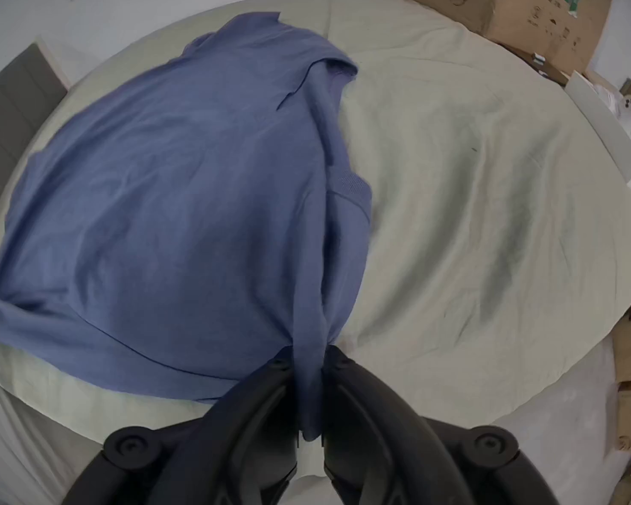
### I want to know how far the point at [144, 133] is from the point at [208, 196].
[A] 5.3 inches
[B] 14.8 inches
[C] 8.9 inches
A

### I want to know how far the point at [123, 298] is from the point at [326, 216].
[A] 18.3 inches
[B] 11.6 inches
[C] 28.8 inches
[D] 7.4 inches
D

### I want to know how far the point at [156, 252] is from the point at [504, 231].
[A] 21.1 inches
[B] 5.9 inches
[C] 40.0 inches
[D] 11.1 inches
D

### Does the point at [144, 133] fall at a range of less than 20 inches from the camera?
[A] Yes
[B] No
A

